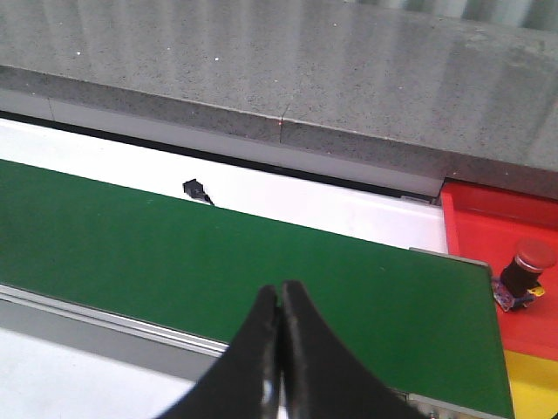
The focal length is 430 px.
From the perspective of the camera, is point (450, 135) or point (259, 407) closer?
point (259, 407)

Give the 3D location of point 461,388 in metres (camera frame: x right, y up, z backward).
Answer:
(0.136, -0.139, -0.318)

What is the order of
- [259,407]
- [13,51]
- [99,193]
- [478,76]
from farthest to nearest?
[478,76], [13,51], [99,193], [259,407]

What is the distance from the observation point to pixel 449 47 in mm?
813

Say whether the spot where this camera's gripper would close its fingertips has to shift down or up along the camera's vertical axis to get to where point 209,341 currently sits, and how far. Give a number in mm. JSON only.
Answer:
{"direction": "down", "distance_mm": 78}

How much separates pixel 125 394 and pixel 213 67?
469 millimetres

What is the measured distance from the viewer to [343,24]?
0.865 m

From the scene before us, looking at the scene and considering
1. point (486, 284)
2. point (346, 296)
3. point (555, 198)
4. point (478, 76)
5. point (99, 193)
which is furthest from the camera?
point (478, 76)

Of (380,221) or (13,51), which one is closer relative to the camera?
(380,221)

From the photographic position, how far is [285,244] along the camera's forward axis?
41.6 cm

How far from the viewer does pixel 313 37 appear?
31.35 inches

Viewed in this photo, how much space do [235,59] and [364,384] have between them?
67.3 cm

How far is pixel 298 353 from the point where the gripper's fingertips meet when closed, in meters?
0.038

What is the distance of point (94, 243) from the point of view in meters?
0.399

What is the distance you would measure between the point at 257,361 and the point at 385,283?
0.333 metres

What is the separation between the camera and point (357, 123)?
0.562 m

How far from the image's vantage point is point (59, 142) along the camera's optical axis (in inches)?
25.39

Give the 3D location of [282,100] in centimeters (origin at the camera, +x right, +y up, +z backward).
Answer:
(0.9, 13.6, -59.2)

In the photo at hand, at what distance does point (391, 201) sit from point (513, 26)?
2.105 feet

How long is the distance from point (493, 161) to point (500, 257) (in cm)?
11.6

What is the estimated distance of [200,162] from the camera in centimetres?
62.9

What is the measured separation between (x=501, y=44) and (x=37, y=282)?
0.891m

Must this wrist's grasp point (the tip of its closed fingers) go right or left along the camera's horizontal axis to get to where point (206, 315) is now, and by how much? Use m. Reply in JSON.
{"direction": "left", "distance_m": 0.060}

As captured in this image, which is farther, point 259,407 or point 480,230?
point 480,230

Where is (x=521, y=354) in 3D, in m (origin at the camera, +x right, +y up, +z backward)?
(0.220, -0.140, -0.389)

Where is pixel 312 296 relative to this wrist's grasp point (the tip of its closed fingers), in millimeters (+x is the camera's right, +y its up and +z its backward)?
(28, -52, -255)

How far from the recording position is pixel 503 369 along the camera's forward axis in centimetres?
33.4
